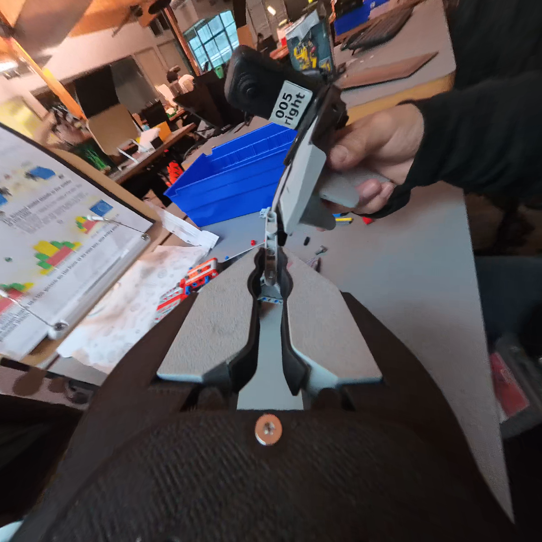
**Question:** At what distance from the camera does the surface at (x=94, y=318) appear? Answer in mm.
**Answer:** 410 mm

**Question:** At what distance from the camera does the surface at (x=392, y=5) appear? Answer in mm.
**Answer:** 1977 mm

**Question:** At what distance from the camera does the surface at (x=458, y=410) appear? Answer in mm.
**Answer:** 158 mm

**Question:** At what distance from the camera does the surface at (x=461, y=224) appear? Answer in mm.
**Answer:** 258 mm

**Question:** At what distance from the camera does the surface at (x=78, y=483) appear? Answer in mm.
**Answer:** 45 mm

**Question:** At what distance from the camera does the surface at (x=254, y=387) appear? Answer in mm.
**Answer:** 227 mm

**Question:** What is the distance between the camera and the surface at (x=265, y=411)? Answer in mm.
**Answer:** 53 mm

